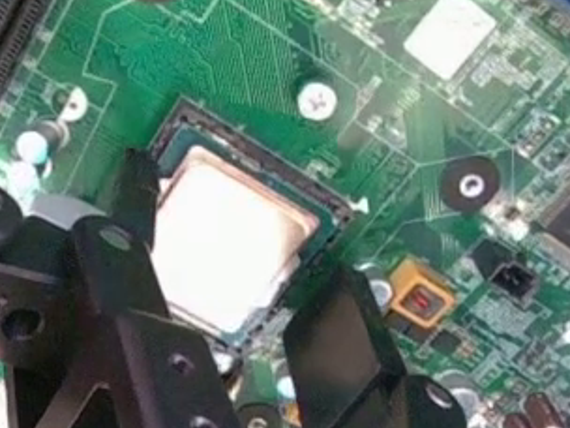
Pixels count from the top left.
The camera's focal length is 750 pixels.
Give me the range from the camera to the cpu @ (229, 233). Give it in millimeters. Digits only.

150

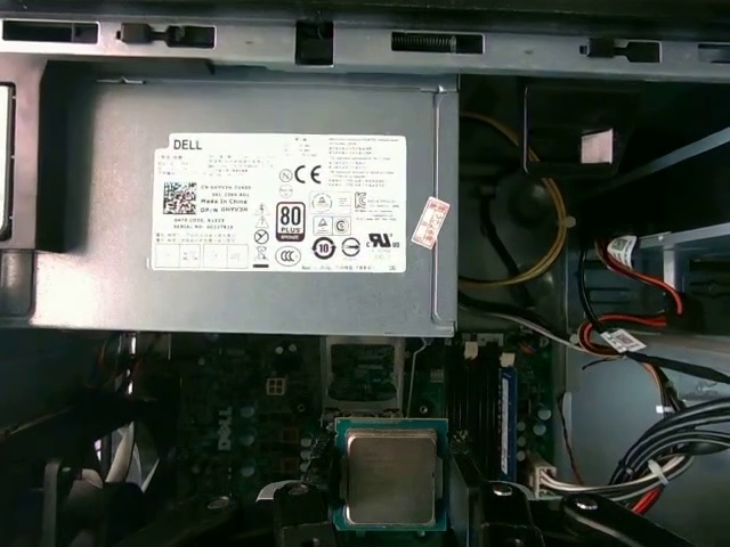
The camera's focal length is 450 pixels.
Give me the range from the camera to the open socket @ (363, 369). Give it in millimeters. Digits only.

278

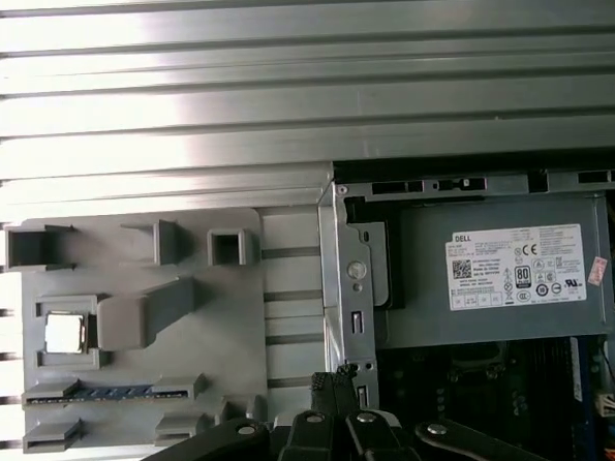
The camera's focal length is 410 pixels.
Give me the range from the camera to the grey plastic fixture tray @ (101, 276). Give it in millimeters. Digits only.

370

